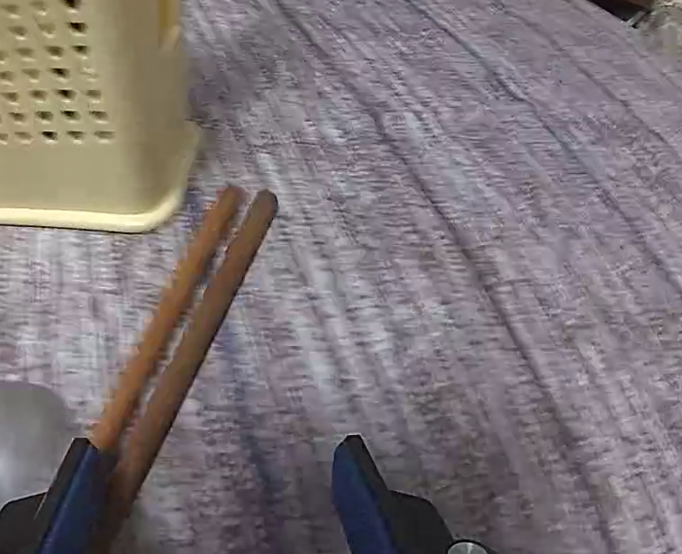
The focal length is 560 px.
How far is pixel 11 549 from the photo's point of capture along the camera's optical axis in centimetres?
6.7

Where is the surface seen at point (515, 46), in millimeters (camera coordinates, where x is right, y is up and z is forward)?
(110, 135, 300)

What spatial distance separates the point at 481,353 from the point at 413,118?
11.5cm

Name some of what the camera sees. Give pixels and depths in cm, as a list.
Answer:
- purple striped cloth (532,267): 18.2 cm
- chopsticks (212,313): 15.2 cm
- small spoon (5,439): 11.9 cm

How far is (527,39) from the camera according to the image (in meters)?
0.31

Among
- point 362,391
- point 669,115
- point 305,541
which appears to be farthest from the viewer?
point 669,115

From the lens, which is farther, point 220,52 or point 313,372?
point 220,52

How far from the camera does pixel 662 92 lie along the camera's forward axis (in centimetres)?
29.9

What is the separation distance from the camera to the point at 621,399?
0.498 feet

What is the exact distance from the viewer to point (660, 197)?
222 millimetres

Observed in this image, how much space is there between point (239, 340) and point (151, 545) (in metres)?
0.06

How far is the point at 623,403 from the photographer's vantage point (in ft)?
0.50

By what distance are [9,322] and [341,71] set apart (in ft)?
0.61

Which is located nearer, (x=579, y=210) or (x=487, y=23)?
(x=579, y=210)

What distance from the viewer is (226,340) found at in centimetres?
14.9

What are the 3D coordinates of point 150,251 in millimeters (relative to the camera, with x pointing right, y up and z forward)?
(-59, 8, 167)

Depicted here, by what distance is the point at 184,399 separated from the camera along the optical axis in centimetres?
13.5

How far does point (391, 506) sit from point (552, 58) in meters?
0.29
